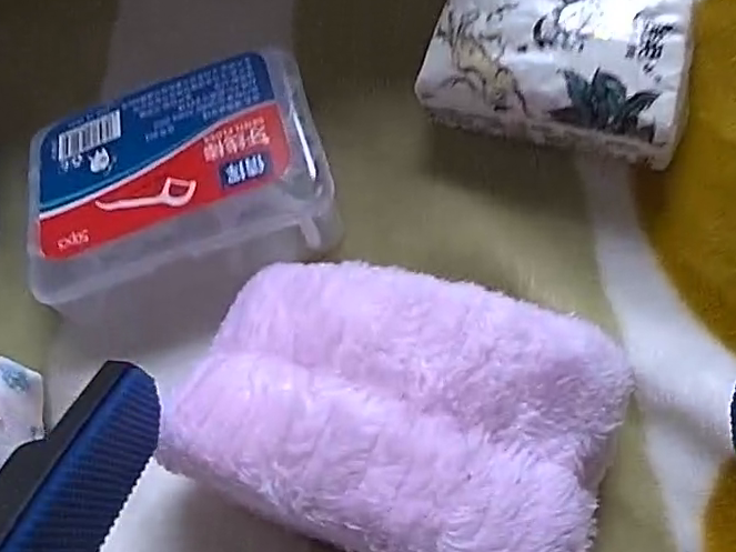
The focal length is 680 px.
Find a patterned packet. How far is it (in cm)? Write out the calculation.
Location: (548, 53)
Opposite edges: (436, 26), (686, 79)
Apparent size = sqrt((686 - 436)**2 + (79 - 26)**2) = 256 px
True size ~ 6.1 cm
Depth = focal length * true size / apparent size = 680 * 6.1 / 256 = 16.2 cm
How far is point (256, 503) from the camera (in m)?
0.103
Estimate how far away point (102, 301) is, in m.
0.148
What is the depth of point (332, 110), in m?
0.182
